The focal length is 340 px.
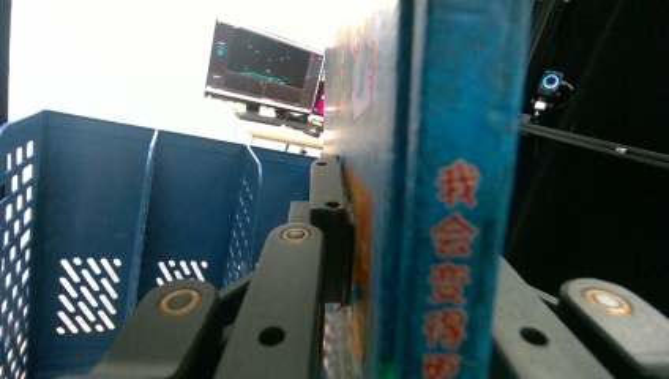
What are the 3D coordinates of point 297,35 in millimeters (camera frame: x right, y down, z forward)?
(-192, -798, 1768)

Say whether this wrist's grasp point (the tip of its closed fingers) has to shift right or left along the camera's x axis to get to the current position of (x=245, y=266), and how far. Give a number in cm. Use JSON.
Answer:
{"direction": "left", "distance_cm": 8.5}

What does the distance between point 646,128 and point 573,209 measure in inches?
14.07

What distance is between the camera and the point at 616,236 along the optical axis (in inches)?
46.81

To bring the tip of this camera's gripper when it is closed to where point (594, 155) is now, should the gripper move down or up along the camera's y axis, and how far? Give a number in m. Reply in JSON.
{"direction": "up", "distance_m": 0.127}

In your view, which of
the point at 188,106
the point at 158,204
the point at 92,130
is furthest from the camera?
the point at 188,106

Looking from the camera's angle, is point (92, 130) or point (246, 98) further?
point (246, 98)

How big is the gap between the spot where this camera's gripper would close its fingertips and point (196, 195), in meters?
0.272

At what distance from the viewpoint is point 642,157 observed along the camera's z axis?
1.044 metres

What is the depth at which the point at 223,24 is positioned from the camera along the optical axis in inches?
60.00

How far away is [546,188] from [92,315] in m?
1.549

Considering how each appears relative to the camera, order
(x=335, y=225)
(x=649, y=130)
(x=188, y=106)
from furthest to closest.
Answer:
(x=188, y=106) > (x=649, y=130) > (x=335, y=225)

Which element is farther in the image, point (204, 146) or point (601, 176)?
point (601, 176)

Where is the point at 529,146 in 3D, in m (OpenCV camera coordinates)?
(0.840, -0.188, 1.469)

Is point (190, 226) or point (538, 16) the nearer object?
point (190, 226)

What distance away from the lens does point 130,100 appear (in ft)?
4.738

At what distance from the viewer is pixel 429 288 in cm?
4.8

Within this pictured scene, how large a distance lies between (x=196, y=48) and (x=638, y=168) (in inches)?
68.53

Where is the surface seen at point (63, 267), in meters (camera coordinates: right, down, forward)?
(-0.254, 0.073, 0.319)

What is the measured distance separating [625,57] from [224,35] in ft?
5.100

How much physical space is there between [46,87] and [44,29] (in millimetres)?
203

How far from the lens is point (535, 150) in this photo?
1.445 m

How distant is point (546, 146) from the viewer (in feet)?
4.618

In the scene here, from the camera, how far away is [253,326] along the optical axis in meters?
0.054

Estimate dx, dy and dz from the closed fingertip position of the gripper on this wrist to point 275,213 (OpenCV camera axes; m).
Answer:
(-0.075, 0.025, 0.267)

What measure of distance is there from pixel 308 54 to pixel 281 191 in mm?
1602

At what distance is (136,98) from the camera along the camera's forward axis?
4.768 ft
